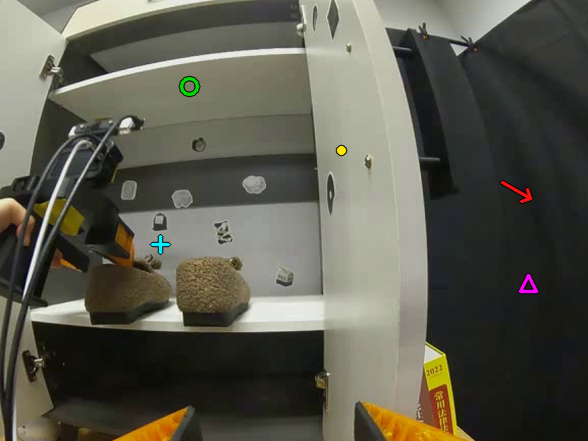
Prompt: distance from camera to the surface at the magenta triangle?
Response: 30 inches

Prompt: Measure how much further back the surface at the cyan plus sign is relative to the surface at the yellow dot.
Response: 17 inches

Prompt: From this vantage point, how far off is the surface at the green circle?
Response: 21 inches

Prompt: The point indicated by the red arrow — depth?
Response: 31 inches

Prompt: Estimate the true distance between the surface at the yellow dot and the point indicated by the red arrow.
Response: 34 inches

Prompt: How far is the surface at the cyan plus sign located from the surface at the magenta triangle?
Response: 40 inches

